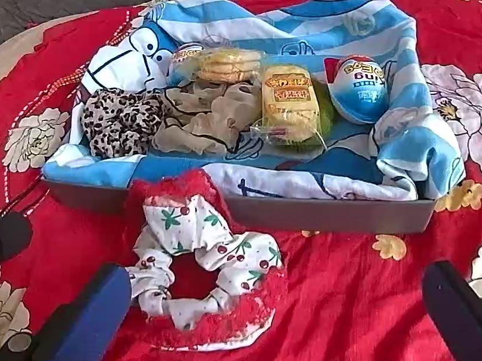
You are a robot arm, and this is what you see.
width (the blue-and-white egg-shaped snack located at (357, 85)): 4.5 cm.
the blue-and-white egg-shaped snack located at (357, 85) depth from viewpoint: 25.8 cm.
